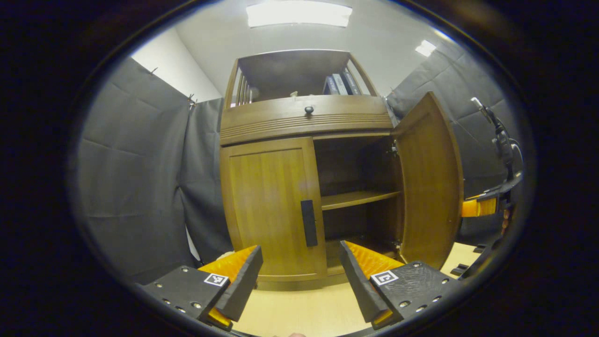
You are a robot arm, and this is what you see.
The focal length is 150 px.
Operator: Determine whether the point at (267, 142) or the point at (214, 252) is closer to the camera. Answer in a sentence.
Robot: For the point at (267, 142) versus the point at (214, 252), closer to the camera is the point at (267, 142).
Operator: What's the range from the camera to the point at (256, 134)? Use cm. Round it. Tell me briefly.
Robot: The depth of the point at (256, 134) is 42cm.
Operator: Checking: how far is the brown wooden double-door shoe cabinet at (303, 120) from my camera right now? Use cm. Round it. Answer in a sentence.
Robot: Along the camera's viewing axis, the brown wooden double-door shoe cabinet at (303, 120) is 43cm out.
Operator: Can you tell how far the point at (332, 257) is from the camera? Use cm. Round it. Answer in a sentence.
Robot: The z-distance from the camera to the point at (332, 257) is 54cm.
Operator: The point at (367, 274) — depth? Use cm. Round it. Tell me briefly.
Robot: The depth at the point at (367, 274) is 8cm.
